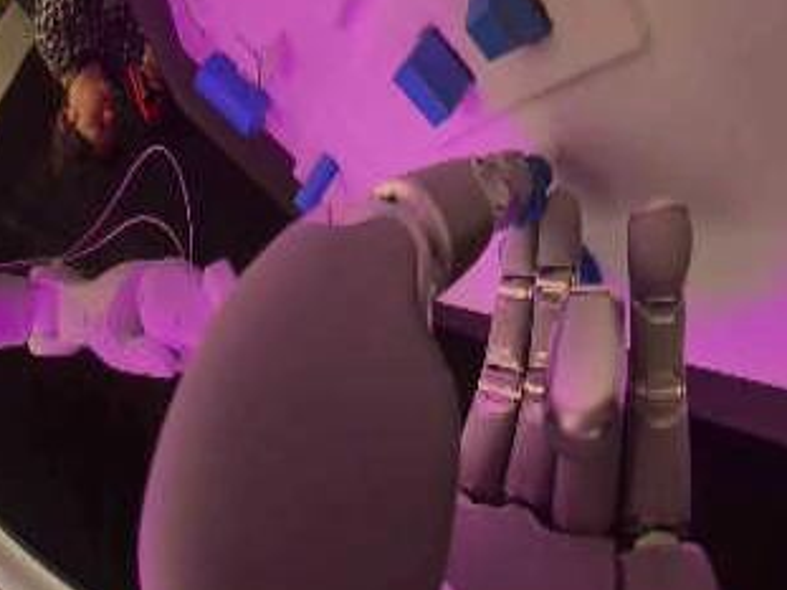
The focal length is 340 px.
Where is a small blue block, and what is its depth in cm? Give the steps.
Pixel: (433, 74)
Edges: (413, 52), (457, 105)
Size in the image = √((457 − 413)² + (105 − 52)²) = 69 px
Real size ≈ 2.0 cm
Depth = focal length × real size / size in the image = 340 × 2.0 / 69 = 9.9 cm
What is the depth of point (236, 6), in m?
0.142
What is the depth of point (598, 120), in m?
0.098
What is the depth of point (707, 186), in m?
0.086
